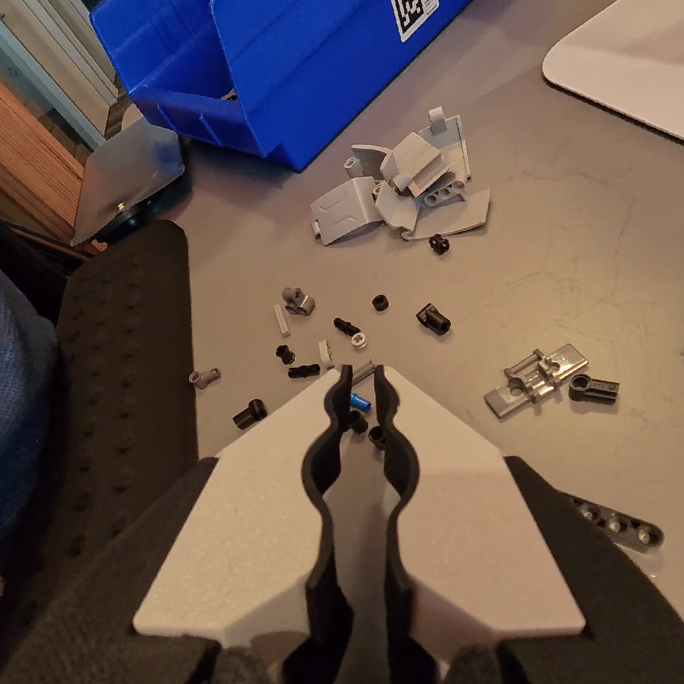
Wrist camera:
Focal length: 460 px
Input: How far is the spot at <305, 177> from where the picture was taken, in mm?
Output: About 342 mm.
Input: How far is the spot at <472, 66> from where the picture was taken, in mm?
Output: About 330 mm.
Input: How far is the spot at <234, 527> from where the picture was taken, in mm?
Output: About 75 mm.
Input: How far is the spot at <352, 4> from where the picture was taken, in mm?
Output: About 319 mm.
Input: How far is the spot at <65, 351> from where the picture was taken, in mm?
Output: About 298 mm.
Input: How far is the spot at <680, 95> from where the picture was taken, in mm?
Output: About 227 mm.
